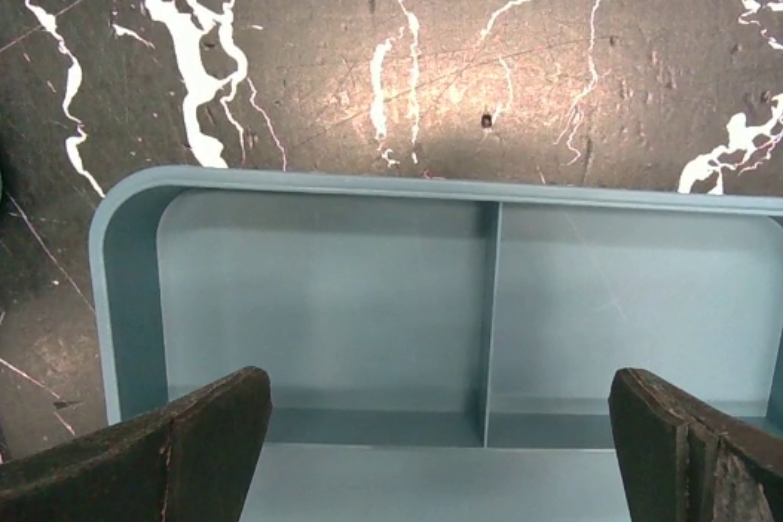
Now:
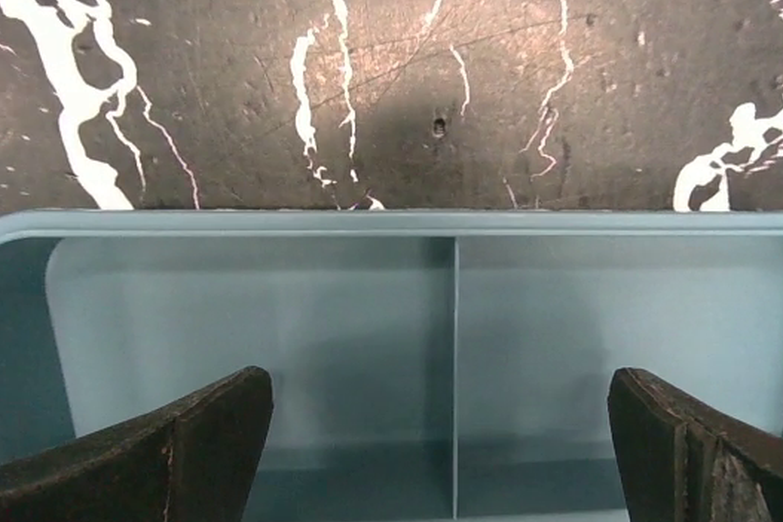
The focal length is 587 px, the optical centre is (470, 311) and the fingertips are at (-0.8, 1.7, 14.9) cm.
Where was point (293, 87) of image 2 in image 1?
[371, 83]
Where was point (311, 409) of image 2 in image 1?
[367, 355]
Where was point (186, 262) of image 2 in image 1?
[272, 222]
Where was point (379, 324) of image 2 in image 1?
[430, 284]
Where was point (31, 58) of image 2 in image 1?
[168, 52]
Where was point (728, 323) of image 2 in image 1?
[722, 297]
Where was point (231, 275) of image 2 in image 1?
[307, 234]
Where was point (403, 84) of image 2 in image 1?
[459, 85]
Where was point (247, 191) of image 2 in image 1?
[327, 166]
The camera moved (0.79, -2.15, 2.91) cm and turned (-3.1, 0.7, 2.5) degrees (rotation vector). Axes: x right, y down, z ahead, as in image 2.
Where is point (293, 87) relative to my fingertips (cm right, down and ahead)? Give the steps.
Same point in image 1: (371, 83)
Lens distortion: small
Without the rotation = (371, 83) rotated by (3.1, -0.7, -2.5) degrees = (350, 50)
Parallax in x = 350 − 293 = 57 px
Pixels from centre = 350 − 470 = -120 px
Depth = (focal length × move right − pixels from centre × move ahead) ÷ parallax = (587 × 0.79 − (-120) × 2.91) ÷ 57 = (463.73 − (-349.2)) ÷ 57 = 812.93 ÷ 57 = 14.3 cm
Right of the camera = (x − centre x) × depth ÷ focal length = (293 − 470) × 14.3 ÷ 587 = -4.3 cm
Down from the camera = (y − centre y) × depth ÷ focal length = (87 − 311) × 14.3 ÷ 587 = -5.5 cm
Offset = (right, down, depth) − fingertips = (-4.3, -5.5, 14.3) − (-0.8, 1.7, 14.9) = (-3.5, -7.2, -0.6) cm
Would closing now pinch that exact spot? no
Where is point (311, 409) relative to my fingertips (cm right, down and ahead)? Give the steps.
Same point in image 1: (367, 355)
Lens distortion: small
Without the rotation = (367, 355) rotated by (3.1, -0.7, -2.5) degrees = (361, 328)
Parallax in y = 328 − 409 = -81 px
Pixels from centre = 328 − 311 = 17 px
Depth = (focal length × move down − pixels from centre × move ahead) ÷ parallax = (587 × (-2.15) − 17 × 2.91) ÷ (-81) = (-1262.05 − 49.47) ÷ (-81) = -1311.52 ÷ (-81) = 16.2 cm
Right of the camera = (x − centre x) × depth ÷ focal length = (311 − 470) × 16.2 ÷ 587 = -4.4 cm
Down from the camera = (y − centre y) × depth ÷ focal length = (409 − 311) × 16.2 ÷ 587 = 2.7 cm
Offset = (right, down, depth) − fingertips = (-4.4, 2.7, 16.2) − (-0.8, 1.7, 14.9) = (-3.6, 1.0, 1.3) cm
Would closing now pinch that exact spot? maybe
